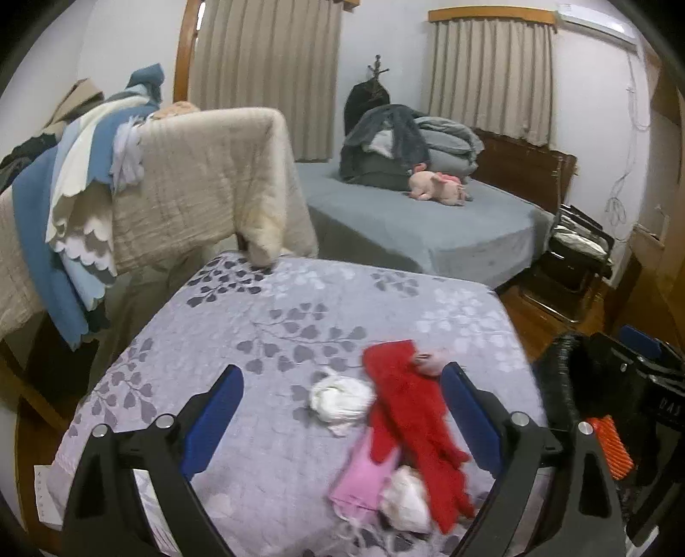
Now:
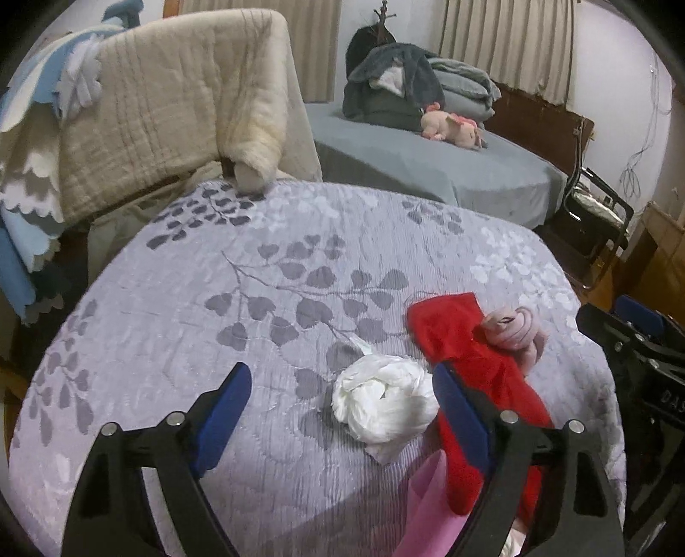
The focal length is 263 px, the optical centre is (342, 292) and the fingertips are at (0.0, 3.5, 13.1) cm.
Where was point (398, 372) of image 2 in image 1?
[347, 383]
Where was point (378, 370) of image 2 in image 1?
[334, 382]
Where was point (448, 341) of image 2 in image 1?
[386, 371]
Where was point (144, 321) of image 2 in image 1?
[193, 355]
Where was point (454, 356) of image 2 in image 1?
[389, 379]
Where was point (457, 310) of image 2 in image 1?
[396, 351]
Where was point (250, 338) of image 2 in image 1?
[265, 367]
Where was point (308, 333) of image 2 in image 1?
[300, 365]
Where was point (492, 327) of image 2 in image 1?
[414, 361]
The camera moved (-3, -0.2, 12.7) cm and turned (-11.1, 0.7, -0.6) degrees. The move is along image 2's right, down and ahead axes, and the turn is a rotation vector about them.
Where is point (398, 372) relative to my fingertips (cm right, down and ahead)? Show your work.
Same point in image 1: (347, 383)
Lens distortion: small
Corrected for the turn = (347, 383) rotated by (11.1, -0.7, 0.6) degrees = (343, 329)
Shift in x = 343 - 398 = -55 px
Pixels from centre = 343 - 342 = 1 px
Depth = (focal length * move right - pixels from centre * move ahead) / shift = (263 * (-3) - 1 * 12.7) / (-55) = (-789 - 12.7) / (-55) = -801.7 / (-55) = 14.6 cm
Right of the camera: about 3.3 cm
Down from the camera: about 4.7 cm
Offset = (right, down, depth) - fingertips = (3.3, 4.7, 14.6) - (0.0, 3.5, 13.1) = (3.3, 1.2, 1.5) cm
If I closed now, would that point be between the fingertips? maybe
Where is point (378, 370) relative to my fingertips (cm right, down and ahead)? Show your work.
Same point in image 1: (334, 382)
Lens distortion: small
Corrected for the turn = (334, 382) rotated by (11.1, -0.7, 0.6) degrees = (331, 328)
Shift in x = 331 - 378 = -47 px
Pixels from centre = 331 - 342 = -11 px
Depth = (focal length * move right - pixels from centre * move ahead) / shift = (263 * (-3) - (-11) * 12.7) / (-47) = (-789 - (-139.7)) / (-47) = -649.3 / (-47) = 13.8 cm
Right of the camera: about 2.0 cm
Down from the camera: about 4.3 cm
Offset = (right, down, depth) - fingertips = (2.0, 4.3, 13.8) - (0.0, 3.5, 13.1) = (2.0, 0.8, 0.7) cm
If I closed now, would that point be between the fingertips? maybe
